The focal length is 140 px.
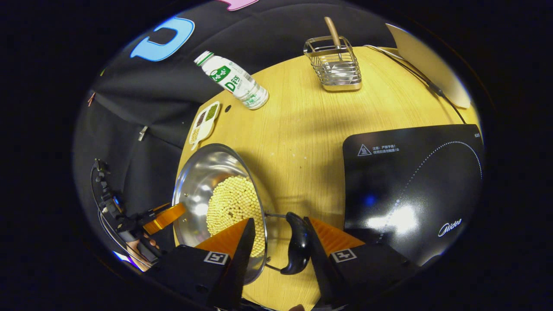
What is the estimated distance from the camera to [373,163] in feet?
0.368

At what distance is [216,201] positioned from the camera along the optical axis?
0.262 meters

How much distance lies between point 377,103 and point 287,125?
0.574 ft

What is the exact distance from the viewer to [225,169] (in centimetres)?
25.4

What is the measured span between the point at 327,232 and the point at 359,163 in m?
0.081

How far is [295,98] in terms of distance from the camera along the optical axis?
27.1cm

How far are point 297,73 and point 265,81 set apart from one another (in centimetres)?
10.8

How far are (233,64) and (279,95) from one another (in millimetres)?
139

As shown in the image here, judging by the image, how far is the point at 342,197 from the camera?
0.162 m

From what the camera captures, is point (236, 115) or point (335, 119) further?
point (236, 115)

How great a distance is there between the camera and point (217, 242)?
0.085 metres

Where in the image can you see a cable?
(425, 80)

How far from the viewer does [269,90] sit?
333mm

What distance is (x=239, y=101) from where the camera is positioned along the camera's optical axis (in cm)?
39.6

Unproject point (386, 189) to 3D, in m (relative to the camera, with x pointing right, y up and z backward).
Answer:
(0.101, -0.032, -0.098)

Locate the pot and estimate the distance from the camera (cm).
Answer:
(203,181), 26.7 cm

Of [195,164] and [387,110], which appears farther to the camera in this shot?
[195,164]

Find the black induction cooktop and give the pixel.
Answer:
(414, 190)

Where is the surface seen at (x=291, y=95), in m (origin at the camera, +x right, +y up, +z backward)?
(0.032, 0.159, -0.280)

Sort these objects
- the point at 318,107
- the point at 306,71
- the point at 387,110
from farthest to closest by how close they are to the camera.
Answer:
1. the point at 306,71
2. the point at 318,107
3. the point at 387,110
